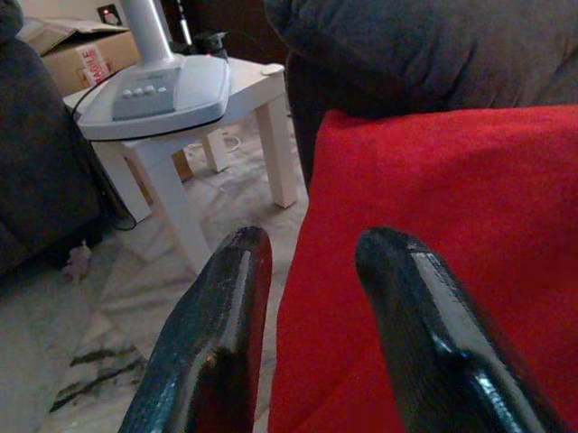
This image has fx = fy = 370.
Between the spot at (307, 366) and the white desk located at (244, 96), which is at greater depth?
white desk located at (244, 96)
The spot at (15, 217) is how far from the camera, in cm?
73.7
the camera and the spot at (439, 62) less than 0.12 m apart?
no
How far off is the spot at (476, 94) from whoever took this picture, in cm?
27.9
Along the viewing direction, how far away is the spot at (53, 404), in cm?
64.0
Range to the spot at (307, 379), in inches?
11.9
